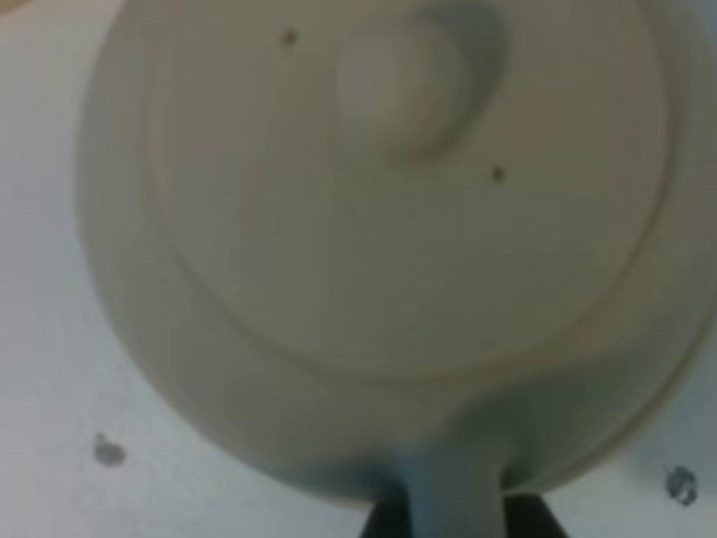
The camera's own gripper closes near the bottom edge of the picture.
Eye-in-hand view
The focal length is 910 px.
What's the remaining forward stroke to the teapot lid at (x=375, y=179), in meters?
~0.045 m
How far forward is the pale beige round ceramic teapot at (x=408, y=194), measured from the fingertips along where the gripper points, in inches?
~1.7 in
